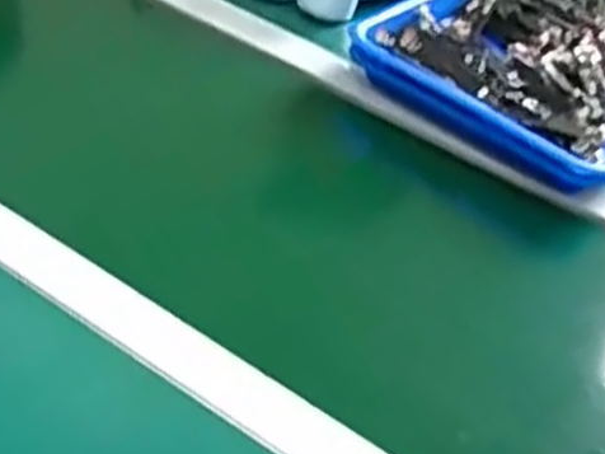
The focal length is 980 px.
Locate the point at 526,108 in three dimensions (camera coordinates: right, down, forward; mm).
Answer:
(179, -94, 796)

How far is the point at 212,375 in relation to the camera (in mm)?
591

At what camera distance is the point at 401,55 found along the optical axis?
32.49 inches

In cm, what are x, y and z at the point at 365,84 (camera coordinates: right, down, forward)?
(5.5, -12.4, 86.6)

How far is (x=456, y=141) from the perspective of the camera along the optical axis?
82.3 cm

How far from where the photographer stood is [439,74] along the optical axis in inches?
32.31

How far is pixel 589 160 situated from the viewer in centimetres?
75.4

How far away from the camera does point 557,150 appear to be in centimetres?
76.3

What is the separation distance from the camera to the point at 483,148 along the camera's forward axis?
0.799 m

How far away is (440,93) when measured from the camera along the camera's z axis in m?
0.806

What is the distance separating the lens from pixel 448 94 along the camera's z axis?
80.4 centimetres
